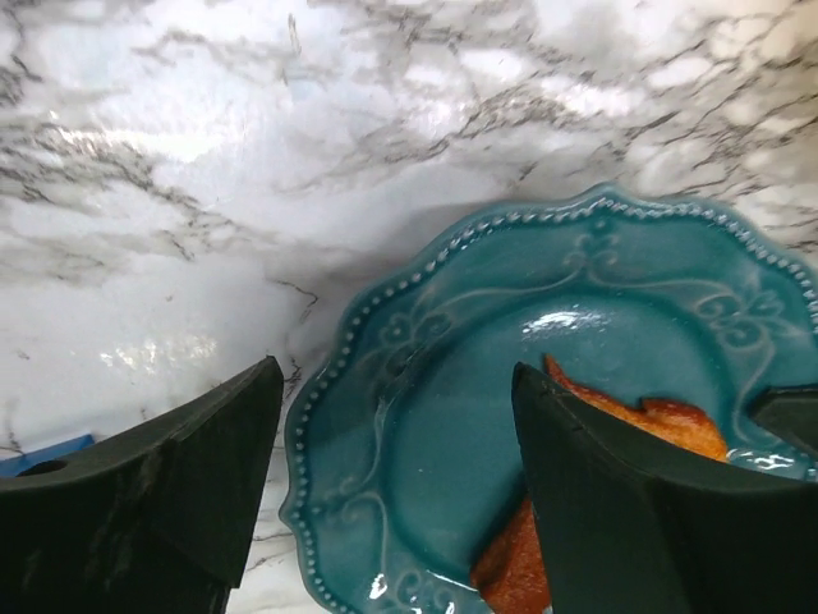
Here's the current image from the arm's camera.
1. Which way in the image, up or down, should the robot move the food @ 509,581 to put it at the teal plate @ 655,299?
Up.
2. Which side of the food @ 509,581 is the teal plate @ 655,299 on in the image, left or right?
Right.
